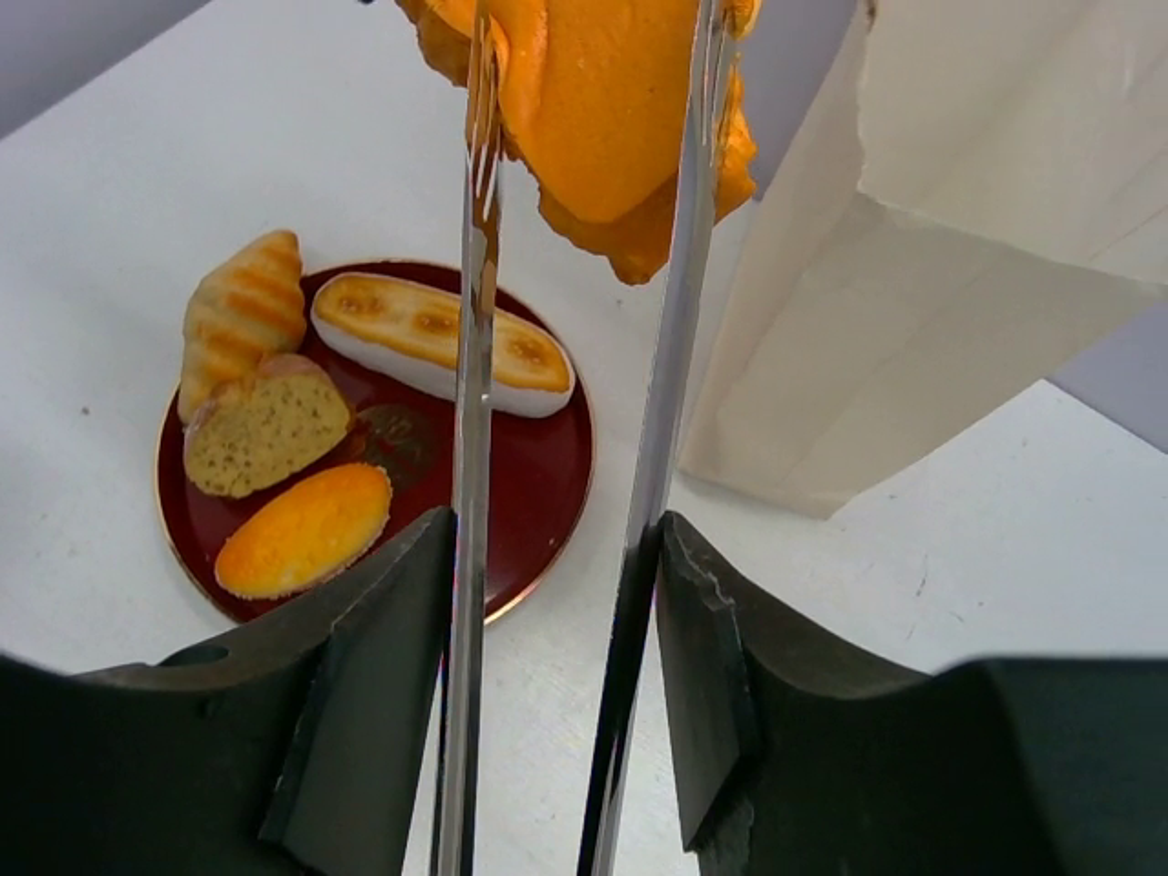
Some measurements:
- Pushing it toward the image centre, which direction does the paper bag near [906, 229] go: left or right?
= left
- I want a half-size crop that includes the croissant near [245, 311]. Which half do I discard, right or left?
= right
